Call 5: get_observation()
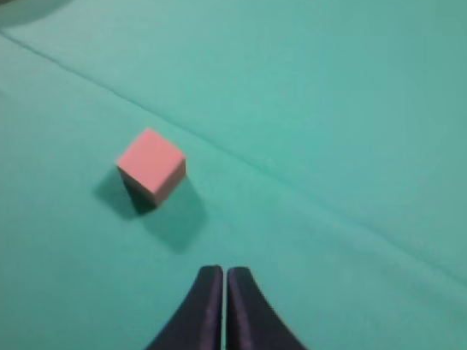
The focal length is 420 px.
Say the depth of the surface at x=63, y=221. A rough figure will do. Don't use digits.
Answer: two hundred sixty-two millimetres
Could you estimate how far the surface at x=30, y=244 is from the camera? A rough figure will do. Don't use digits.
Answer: two hundred fifty-six millimetres
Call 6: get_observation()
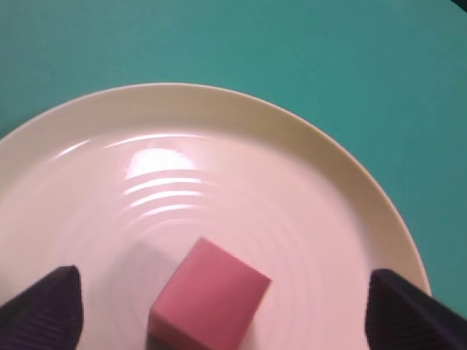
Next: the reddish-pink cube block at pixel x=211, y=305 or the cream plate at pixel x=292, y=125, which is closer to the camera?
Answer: the reddish-pink cube block
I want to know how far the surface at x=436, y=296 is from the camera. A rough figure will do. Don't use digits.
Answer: one hundred ninety-one millimetres
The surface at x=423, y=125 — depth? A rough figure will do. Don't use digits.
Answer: two hundred forty-eight millimetres
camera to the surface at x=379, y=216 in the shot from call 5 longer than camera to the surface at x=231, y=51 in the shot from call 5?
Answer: no
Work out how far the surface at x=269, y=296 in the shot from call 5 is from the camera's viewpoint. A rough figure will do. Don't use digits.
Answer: two hundred fifty-five millimetres
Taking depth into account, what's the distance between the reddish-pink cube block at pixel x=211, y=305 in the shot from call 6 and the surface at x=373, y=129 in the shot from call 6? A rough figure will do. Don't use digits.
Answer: one hundred fifty-three millimetres
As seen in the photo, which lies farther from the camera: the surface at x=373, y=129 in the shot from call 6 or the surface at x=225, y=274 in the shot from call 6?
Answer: the surface at x=373, y=129 in the shot from call 6
